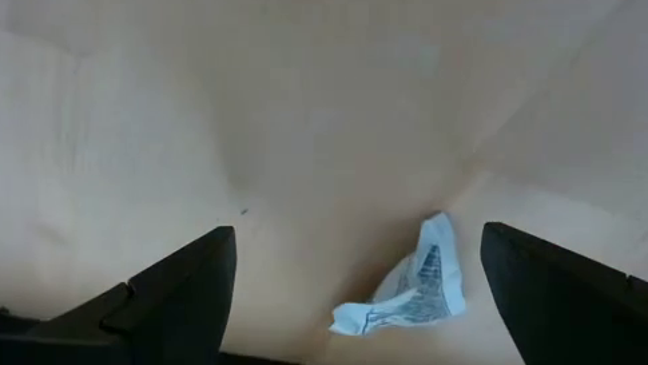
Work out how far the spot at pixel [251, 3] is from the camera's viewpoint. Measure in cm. 7.9 cm
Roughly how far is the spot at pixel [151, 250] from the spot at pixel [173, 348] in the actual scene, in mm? 61 mm
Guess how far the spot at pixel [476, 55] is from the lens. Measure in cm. 8.9 cm
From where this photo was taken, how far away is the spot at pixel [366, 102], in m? 0.095 m
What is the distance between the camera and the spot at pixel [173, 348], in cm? 7.2 cm
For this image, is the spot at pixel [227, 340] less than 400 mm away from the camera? yes
